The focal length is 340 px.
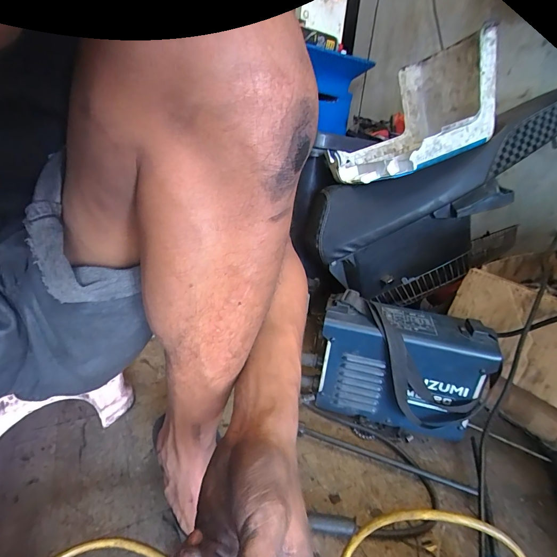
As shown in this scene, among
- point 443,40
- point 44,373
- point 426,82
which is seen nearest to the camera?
point 44,373

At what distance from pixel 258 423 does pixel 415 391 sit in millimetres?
379

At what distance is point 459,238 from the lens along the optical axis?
32.36 inches

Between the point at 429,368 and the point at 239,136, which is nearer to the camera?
the point at 239,136

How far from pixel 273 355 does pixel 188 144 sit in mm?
193

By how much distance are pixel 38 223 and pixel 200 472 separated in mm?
275

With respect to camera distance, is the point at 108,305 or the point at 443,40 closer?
the point at 108,305

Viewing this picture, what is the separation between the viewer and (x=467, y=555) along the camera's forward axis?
403 millimetres

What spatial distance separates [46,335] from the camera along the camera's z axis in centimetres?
32.2

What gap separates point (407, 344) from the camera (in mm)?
515

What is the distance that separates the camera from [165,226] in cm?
18.9

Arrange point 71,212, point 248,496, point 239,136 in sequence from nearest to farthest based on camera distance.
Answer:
point 239,136, point 248,496, point 71,212

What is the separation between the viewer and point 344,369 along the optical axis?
0.559 meters

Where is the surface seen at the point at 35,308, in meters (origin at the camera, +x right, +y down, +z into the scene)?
(-0.225, 0.028, 0.315)

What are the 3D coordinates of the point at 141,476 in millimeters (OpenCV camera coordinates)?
(-181, 262, 449)

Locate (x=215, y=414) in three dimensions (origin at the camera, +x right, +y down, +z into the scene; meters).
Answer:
(-0.060, 0.130, 0.326)

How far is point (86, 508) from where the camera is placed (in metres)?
0.408

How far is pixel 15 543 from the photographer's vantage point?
36.6 cm

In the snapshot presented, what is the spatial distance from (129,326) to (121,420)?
0.314m

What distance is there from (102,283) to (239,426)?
144 mm

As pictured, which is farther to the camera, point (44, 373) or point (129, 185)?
point (44, 373)

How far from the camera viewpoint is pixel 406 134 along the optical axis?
0.915 m

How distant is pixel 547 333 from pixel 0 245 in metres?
0.698
